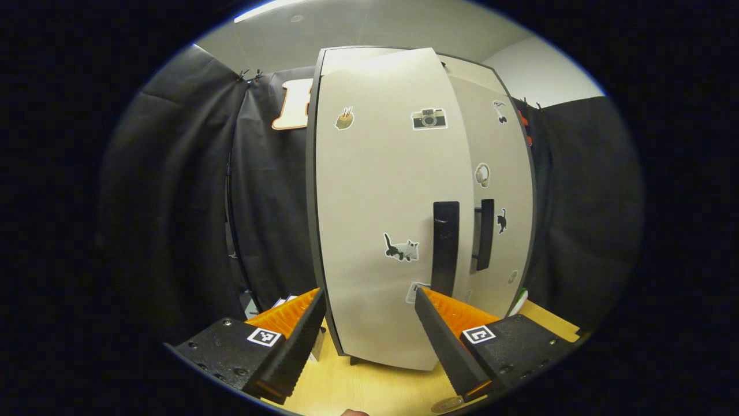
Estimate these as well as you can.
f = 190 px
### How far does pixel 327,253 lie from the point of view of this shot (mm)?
327 mm

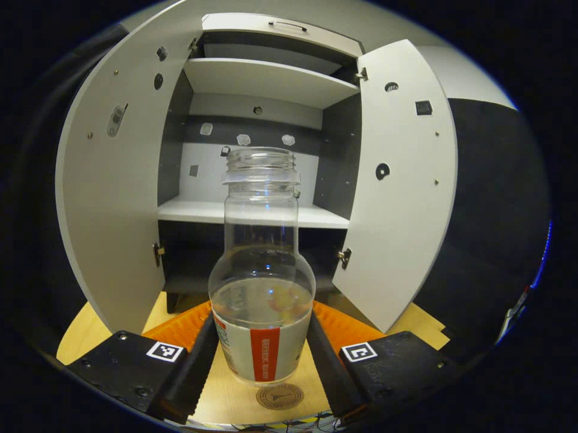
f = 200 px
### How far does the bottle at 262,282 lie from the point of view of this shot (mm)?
91 mm

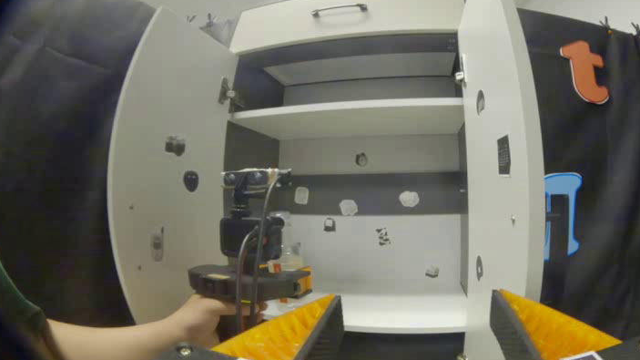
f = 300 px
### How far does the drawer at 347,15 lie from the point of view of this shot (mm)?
509 mm

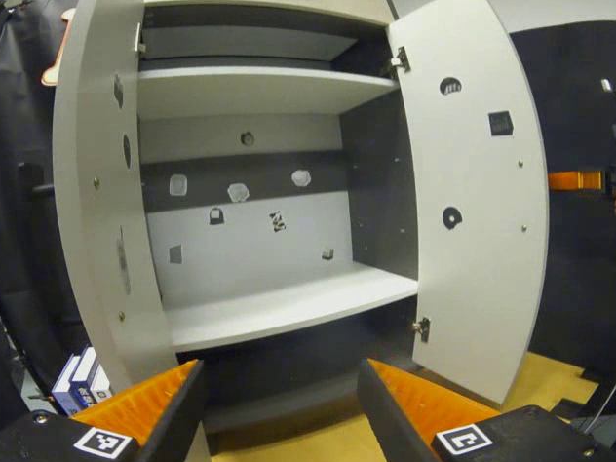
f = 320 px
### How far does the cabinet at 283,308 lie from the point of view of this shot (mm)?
533 mm

